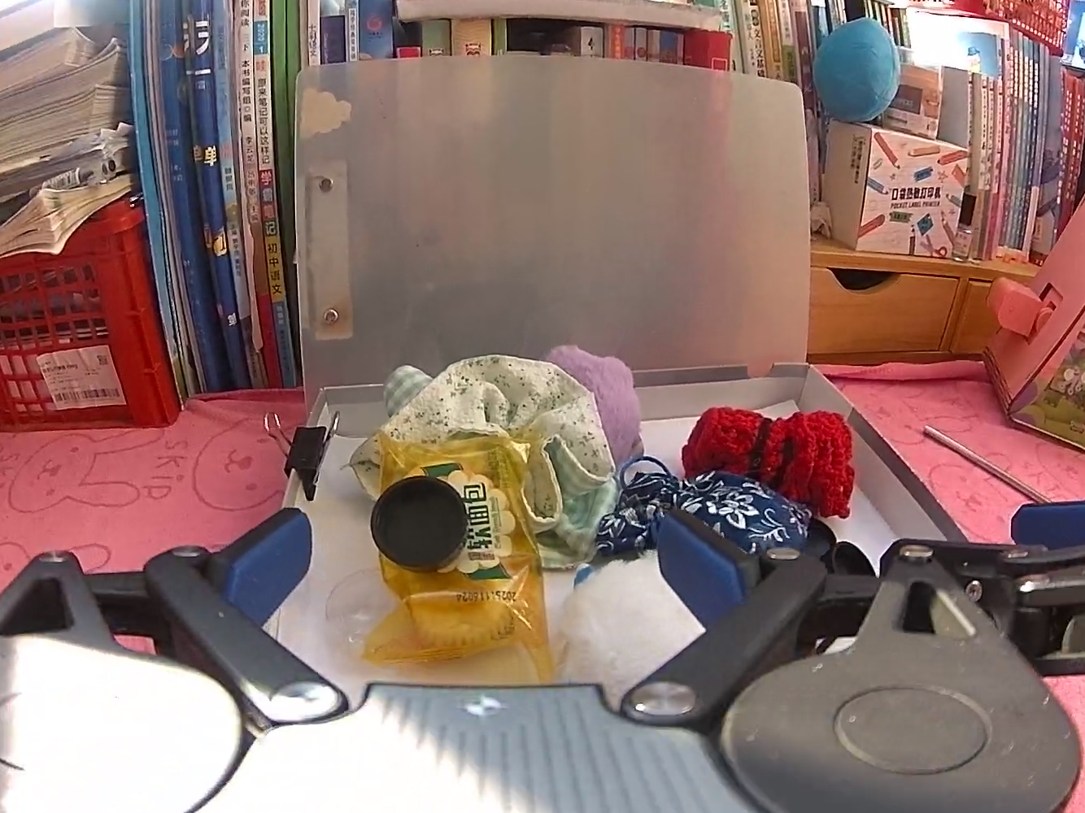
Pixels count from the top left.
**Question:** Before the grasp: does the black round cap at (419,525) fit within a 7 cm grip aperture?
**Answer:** yes

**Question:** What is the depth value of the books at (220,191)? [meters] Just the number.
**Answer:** 0.317

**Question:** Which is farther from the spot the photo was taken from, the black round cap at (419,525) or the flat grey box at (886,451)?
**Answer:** flat grey box

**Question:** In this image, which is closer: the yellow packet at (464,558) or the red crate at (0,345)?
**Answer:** yellow packet

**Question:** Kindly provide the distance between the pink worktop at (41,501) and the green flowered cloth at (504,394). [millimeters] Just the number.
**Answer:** 275

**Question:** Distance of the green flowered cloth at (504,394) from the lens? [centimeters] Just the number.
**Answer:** 29.4

